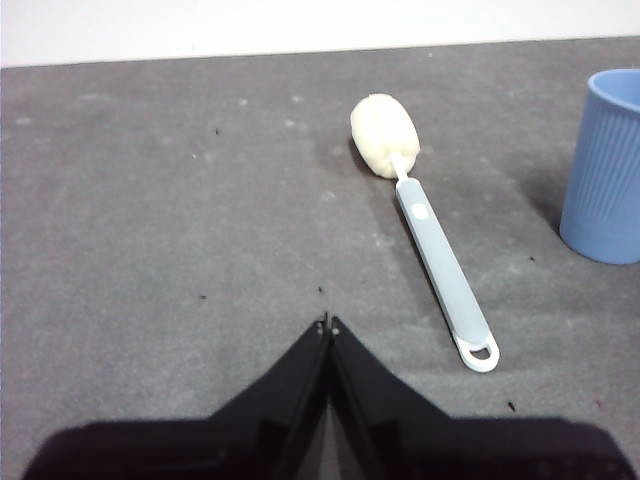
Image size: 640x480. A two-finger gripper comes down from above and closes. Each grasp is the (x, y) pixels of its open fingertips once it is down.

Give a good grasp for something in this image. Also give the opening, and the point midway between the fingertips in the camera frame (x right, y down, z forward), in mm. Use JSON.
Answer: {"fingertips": [[370, 190], [428, 184]], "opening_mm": 48, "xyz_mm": [58, -43, 368]}

